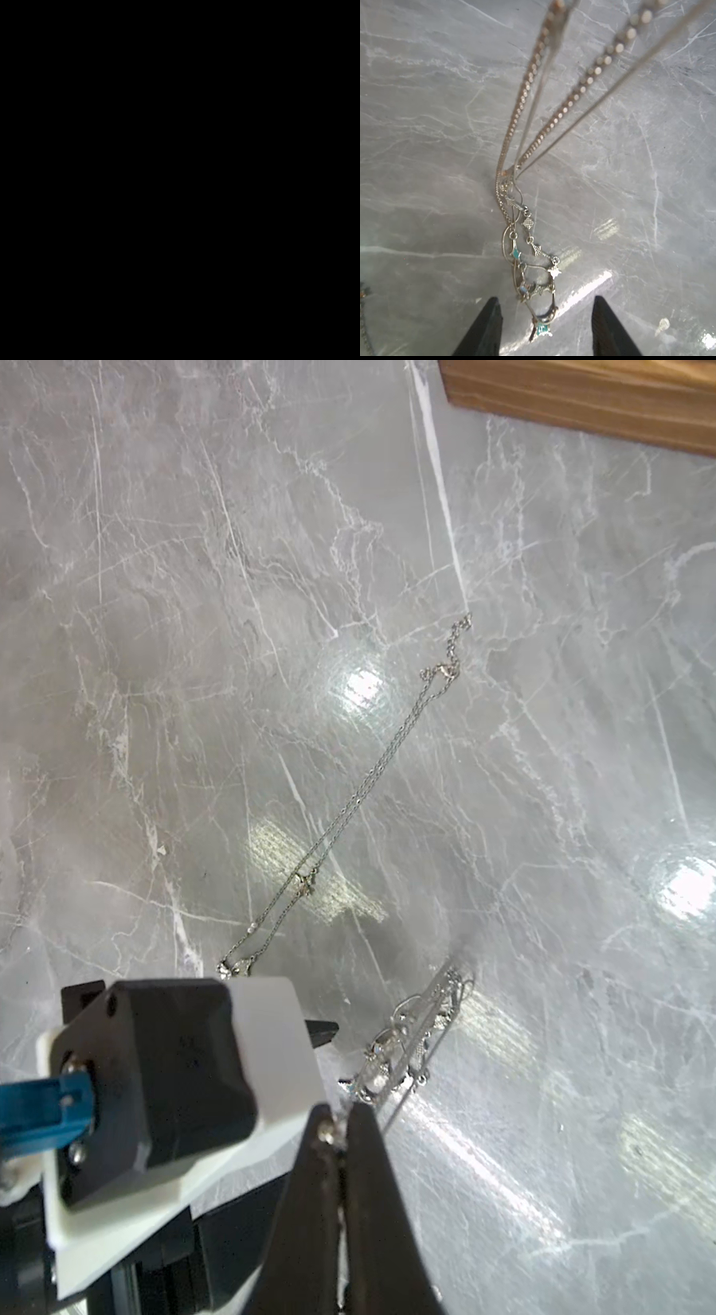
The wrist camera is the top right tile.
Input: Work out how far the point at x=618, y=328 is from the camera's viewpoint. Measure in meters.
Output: Depth: 0.07 m.
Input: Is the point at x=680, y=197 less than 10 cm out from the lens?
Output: No
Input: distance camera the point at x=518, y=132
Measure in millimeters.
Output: Close to 153 mm.
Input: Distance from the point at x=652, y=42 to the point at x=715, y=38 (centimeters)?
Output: roughly 8 cm
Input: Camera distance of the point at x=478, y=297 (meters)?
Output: It's about 0.13 m away.
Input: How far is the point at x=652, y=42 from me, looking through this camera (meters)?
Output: Somewhere near 0.20 m.
